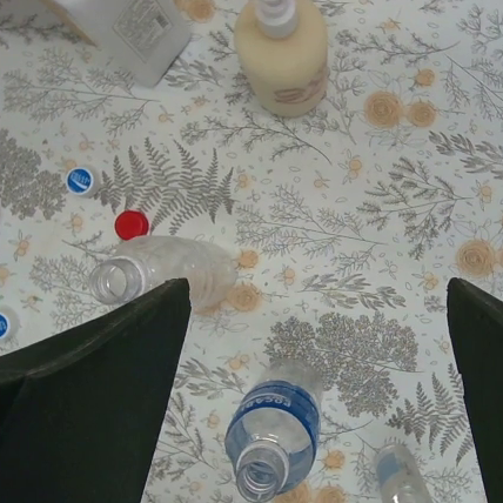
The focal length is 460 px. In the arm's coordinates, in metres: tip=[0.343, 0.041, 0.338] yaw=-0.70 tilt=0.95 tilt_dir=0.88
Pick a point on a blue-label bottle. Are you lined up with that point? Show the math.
Blue-label bottle: at (274, 420)
Spot straight below the gripper: (323, 274)
Offset right in the image ≈ -0.031 m
Offset up in the image ≈ -0.092 m
Image right, in the arm's axes = (cos(yaw), sin(yaw)) = (cos(-0.70), sin(-0.70)) = (0.765, -0.644)
Image up, in the arm's axes = (-sin(yaw), cos(yaw)) = (0.644, 0.765)
Move = offset right × image right + offset up × image up = -0.031 × (0.765, -0.644) + (-0.092) × (0.644, 0.765) = (-0.083, -0.050) m
Target = tip + move = (0.343, 0.041) + (-0.083, -0.050) = (0.260, -0.009) m
Distance to move = √((-0.083)² + (-0.050)²) = 0.097 m
Lined up (within 0.02 m)? 0.097 ≥ 0.02, so no
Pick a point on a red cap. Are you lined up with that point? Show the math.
Red cap: at (131, 223)
Spot straight below the gripper: (323, 274)
Offset right in the image ≈ -0.197 m
Offset up in the image ≈ 0.050 m
Image right, in the arm's axes = (cos(yaw), sin(yaw)) = (cos(-0.70), sin(-0.70)) = (0.765, -0.644)
Image up, in the arm's axes = (-sin(yaw), cos(yaw)) = (0.644, 0.765)
Move = offset right × image right + offset up × image up = -0.197 × (0.765, -0.644) + 0.050 × (0.644, 0.765) = (-0.119, 0.165) m
Target = tip + move = (0.343, 0.041) + (-0.119, 0.165) = (0.224, 0.206) m
Distance to move = √((-0.119)² + 0.165²) = 0.203 m
Lined up (within 0.02 m)? 0.203 ≥ 0.02, so no
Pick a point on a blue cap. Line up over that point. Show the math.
Blue cap: at (80, 180)
Spot straight below the gripper: (323, 274)
Offset right in the image ≈ -0.246 m
Offset up in the image ≈ 0.093 m
Image right, in the arm's axes = (cos(yaw), sin(yaw)) = (cos(-0.70), sin(-0.70)) = (0.765, -0.644)
Image up, in the arm's axes = (-sin(yaw), cos(yaw)) = (0.644, 0.765)
Move = offset right × image right + offset up × image up = -0.246 × (0.765, -0.644) + 0.093 × (0.644, 0.765) = (-0.128, 0.230) m
Target = tip + move = (0.343, 0.041) + (-0.128, 0.230) = (0.215, 0.271) m
Distance to move = √((-0.128)² + 0.230²) = 0.263 m
Already lined up (within 0.02 m)? 0.263 ≥ 0.02, so no
